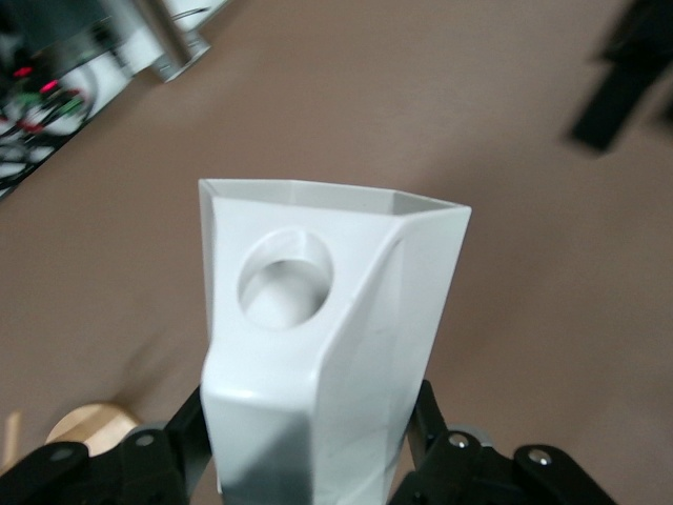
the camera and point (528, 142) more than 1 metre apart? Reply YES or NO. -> NO
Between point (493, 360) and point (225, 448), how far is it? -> 0.578 metres
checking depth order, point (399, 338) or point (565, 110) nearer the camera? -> point (399, 338)
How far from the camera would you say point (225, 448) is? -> 0.103 metres
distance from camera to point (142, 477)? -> 0.091 metres
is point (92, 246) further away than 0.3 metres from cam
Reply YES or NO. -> YES
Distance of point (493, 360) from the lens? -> 0.608 metres
